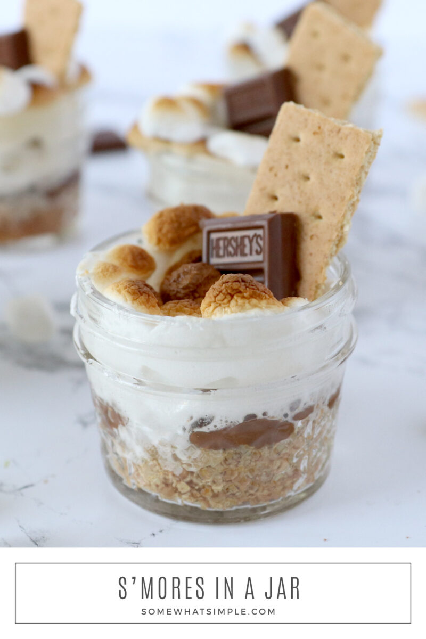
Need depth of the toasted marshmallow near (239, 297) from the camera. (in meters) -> 0.298 metres
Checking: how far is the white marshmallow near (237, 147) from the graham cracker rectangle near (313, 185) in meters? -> 0.132 metres
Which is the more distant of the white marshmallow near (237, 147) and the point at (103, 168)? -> the point at (103, 168)
